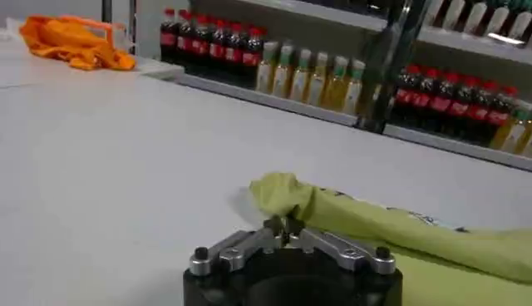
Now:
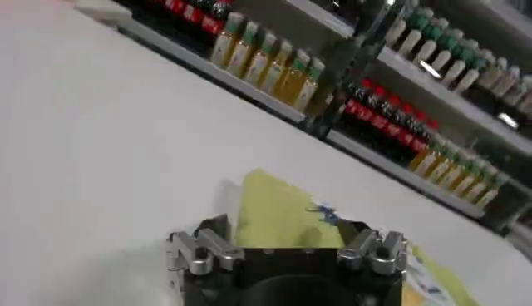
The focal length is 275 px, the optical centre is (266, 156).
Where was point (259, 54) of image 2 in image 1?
[299, 71]
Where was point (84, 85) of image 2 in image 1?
[153, 124]
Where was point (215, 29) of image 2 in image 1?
[255, 61]
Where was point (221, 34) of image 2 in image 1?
[261, 64]
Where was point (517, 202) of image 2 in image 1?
out of view
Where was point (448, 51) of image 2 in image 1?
[505, 7]
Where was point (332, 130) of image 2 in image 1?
[388, 125]
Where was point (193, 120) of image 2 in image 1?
[239, 134]
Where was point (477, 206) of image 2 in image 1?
out of view
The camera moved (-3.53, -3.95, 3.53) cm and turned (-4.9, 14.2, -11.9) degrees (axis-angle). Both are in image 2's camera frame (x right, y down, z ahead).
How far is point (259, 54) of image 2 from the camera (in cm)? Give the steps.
In image 1: (299, 71)
Lens distortion: small
Without the rotation = (299, 71) rotated by (4.9, -14.2, 11.9) degrees = (251, 47)
Parallax in x = 251 - 259 = -8 px, too small to triangulate
Estimated depth: about 103.1 cm
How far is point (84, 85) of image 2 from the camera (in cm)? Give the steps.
In image 1: (153, 124)
Lens distortion: small
Without the rotation = (153, 124) rotated by (4.9, -14.2, 11.9) degrees = (73, 59)
Parallax in y = 59 - 85 = -26 px
Pixels from centre = 59 - 156 = -97 px
Depth = (focal length * move down - pixels from centre * move ahead) / parallax = (275 * (-3.95) - (-97) * 3.53) / (-26) = (-1086.25 - (-342.41)) / (-26) = -743.84 / (-26) = 28.6 cm
